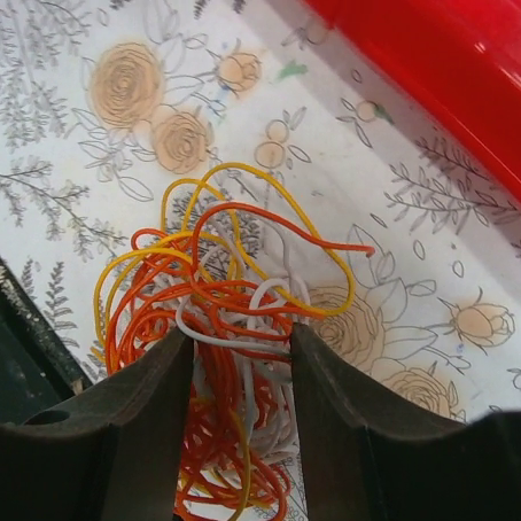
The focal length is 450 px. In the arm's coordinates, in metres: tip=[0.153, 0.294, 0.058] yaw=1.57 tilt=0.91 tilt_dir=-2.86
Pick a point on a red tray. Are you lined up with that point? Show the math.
Red tray: at (512, 70)
Spot straight below the gripper: (241, 333)
Offset right in the image ≈ 0.078 m
Offset up in the image ≈ 0.074 m
Image right, in the arm's axes = (cos(yaw), sin(yaw)) = (cos(1.57), sin(1.57)) = (0.001, 1.000)
Image up, in the arm's axes = (-sin(yaw), cos(yaw)) = (-1.000, 0.001)
Move = offset right × image right + offset up × image up = 0.078 × (0.001, 1.000) + 0.074 × (-1.000, 0.001) = (-0.074, 0.078) m
Goal = tip + move = (0.153, 0.294) + (-0.074, 0.078) = (0.079, 0.372) m
Distance to move = √((-0.074)² + 0.078²) = 0.108 m
Lined up (within 0.02 m)? 0.108 ≥ 0.02, so no
